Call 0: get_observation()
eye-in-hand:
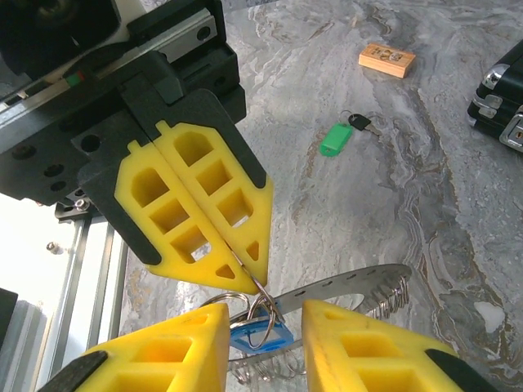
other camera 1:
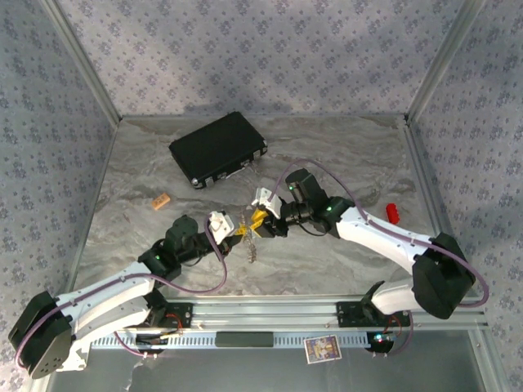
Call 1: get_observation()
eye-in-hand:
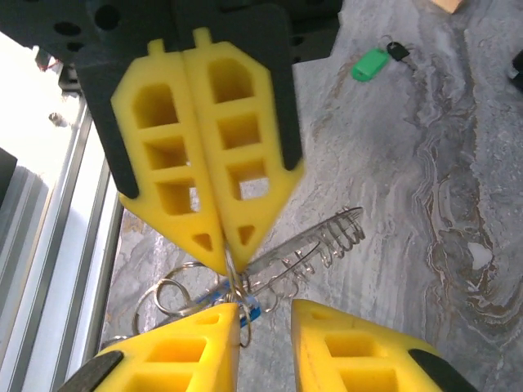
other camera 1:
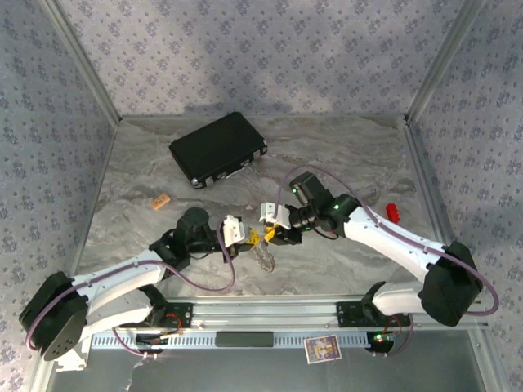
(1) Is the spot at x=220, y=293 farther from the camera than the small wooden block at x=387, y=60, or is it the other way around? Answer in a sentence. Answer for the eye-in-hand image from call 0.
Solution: That would be the small wooden block at x=387, y=60.
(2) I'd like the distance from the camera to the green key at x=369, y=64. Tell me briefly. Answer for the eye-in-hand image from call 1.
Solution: Around 12.6 inches.
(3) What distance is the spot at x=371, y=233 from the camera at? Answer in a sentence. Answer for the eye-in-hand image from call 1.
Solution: The spot at x=371, y=233 sits about 10.2 inches away.
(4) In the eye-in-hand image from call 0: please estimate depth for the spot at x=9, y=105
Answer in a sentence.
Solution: Its depth is about 4.2 inches.
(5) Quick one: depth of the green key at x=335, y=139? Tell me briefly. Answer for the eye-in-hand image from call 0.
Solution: Around 13.4 inches.
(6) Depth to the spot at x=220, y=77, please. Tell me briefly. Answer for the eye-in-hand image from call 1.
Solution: Estimated at 3.1 inches.
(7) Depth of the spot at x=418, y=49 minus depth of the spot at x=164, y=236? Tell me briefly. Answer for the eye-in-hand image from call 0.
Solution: 11.8 inches more distance.
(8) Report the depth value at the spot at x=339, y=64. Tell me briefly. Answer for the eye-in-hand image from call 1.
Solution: 12.8 inches or so.
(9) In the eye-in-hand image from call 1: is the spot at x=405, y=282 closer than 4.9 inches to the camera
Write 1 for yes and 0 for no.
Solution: 0
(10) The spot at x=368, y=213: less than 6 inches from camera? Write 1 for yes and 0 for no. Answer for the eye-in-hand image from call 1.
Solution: 0
